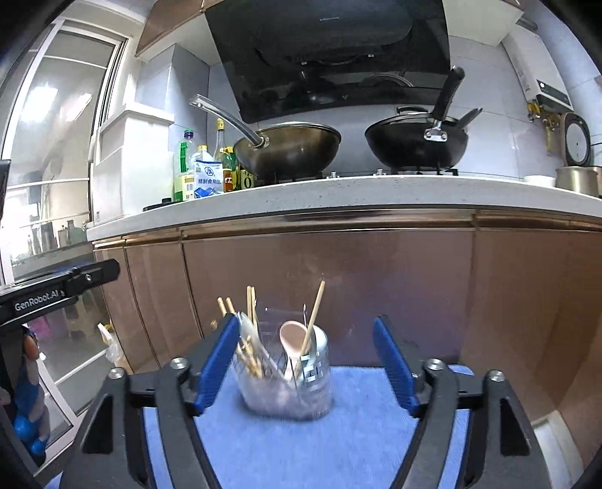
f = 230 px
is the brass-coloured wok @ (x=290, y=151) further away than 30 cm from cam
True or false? True
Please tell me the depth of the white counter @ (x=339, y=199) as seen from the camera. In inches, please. Estimated at 13.2 in.
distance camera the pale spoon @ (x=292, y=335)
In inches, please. 11.9 in or so.
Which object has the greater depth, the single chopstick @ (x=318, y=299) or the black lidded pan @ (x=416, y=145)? I think the black lidded pan.
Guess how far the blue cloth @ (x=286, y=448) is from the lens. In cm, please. Approximately 23.1 cm.
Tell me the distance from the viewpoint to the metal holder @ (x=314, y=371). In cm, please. 26.7 cm, roughly.
